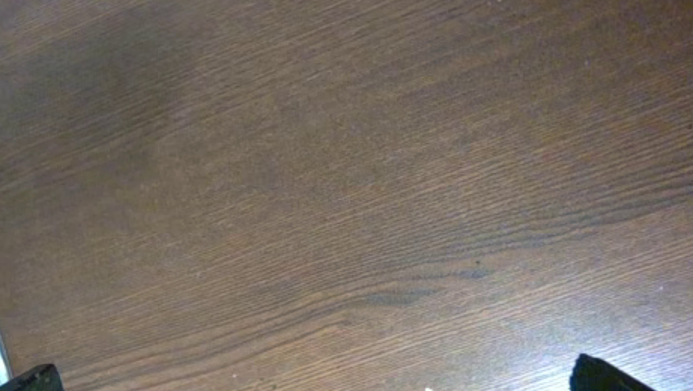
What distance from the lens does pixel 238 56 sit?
1.148ft

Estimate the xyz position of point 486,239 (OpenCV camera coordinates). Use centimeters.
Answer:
(9.2, 3.0, 33.3)

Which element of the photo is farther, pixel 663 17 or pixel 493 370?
pixel 663 17

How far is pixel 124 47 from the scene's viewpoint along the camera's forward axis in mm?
352

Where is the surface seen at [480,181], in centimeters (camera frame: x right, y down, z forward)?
(8.8, -0.9, 33.8)

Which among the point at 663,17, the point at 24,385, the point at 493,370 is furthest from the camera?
the point at 663,17

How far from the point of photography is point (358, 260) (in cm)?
33.3

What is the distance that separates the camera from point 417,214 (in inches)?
13.22

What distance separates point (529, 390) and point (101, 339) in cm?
29.4

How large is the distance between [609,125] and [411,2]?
156 mm

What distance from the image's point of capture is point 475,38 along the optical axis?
1.141 ft

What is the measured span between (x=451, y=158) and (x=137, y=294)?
23.9 cm

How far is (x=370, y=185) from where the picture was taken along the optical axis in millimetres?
338

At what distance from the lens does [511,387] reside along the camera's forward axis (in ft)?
1.060

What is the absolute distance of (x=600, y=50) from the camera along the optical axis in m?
0.345

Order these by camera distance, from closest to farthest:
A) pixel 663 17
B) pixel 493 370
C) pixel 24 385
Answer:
pixel 24 385, pixel 493 370, pixel 663 17

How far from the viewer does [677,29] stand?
0.346 meters

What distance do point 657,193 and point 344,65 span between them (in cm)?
22.1

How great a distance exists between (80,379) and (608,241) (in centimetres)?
37.4

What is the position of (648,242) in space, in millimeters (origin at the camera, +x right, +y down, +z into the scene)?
(193, 31, 332)

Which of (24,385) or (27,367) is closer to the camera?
(24,385)

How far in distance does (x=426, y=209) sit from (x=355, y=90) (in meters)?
0.096
